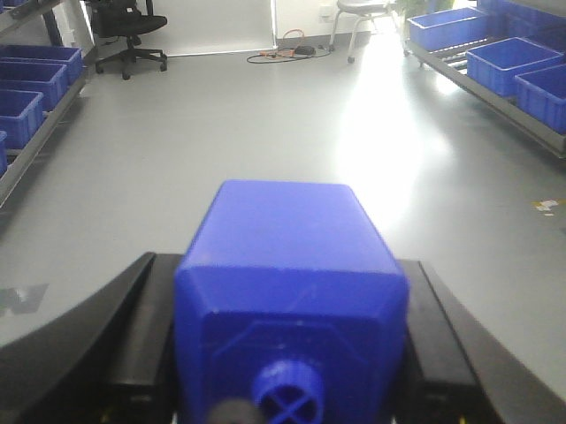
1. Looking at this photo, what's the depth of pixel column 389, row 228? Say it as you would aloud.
One hundred seventy-four centimetres.
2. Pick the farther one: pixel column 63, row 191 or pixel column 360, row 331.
Pixel column 63, row 191.
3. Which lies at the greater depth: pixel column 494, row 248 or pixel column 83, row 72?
Pixel column 83, row 72.
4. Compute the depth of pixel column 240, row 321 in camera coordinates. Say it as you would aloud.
Seven centimetres.
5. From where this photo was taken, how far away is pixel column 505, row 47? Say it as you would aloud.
Two hundred fifty-one centimetres.
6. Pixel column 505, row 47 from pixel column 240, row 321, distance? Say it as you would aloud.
Two hundred ninety centimetres.
